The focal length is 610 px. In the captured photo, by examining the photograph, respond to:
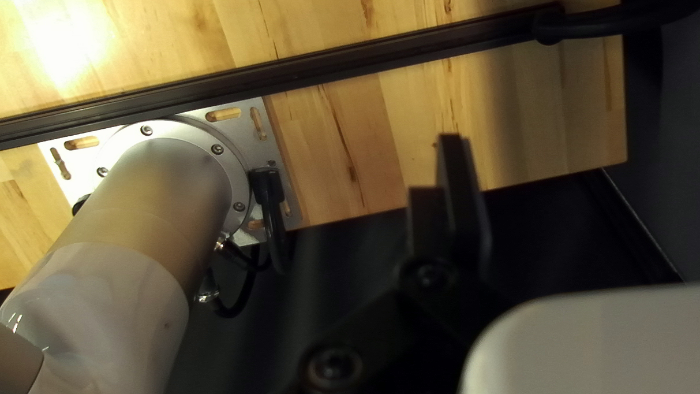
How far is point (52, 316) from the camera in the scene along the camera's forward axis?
33.7cm

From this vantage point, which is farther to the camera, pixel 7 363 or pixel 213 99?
pixel 213 99

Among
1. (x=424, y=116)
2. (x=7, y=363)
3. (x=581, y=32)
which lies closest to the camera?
(x=7, y=363)

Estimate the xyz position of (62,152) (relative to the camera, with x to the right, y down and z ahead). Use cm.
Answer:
(-23.3, -3.7, 51.3)

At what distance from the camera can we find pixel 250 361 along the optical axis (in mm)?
701

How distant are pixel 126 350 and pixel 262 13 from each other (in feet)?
0.838

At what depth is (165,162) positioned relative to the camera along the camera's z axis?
17.78 inches

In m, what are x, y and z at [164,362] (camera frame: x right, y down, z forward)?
(-0.098, 0.087, 0.336)

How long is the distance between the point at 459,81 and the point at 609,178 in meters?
0.401

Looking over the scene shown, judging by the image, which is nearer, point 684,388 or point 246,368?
point 684,388

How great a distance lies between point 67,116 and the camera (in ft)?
1.624

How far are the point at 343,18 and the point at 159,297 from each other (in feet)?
0.775

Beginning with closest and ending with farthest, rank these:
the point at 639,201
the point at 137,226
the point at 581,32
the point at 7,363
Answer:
the point at 7,363, the point at 137,226, the point at 581,32, the point at 639,201

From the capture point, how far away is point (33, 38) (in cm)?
46.8

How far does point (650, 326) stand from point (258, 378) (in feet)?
2.133

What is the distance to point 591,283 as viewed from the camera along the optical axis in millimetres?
689

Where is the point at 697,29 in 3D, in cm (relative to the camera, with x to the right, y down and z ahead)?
(28.0, -13.5, 47.0)

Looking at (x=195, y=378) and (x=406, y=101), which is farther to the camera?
(x=195, y=378)

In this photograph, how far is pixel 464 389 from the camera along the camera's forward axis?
0.240 ft

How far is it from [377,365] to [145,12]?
16.75 inches

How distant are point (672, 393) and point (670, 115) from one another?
56.9 centimetres

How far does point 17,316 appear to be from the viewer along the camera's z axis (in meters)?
0.286

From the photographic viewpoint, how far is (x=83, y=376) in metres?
0.292
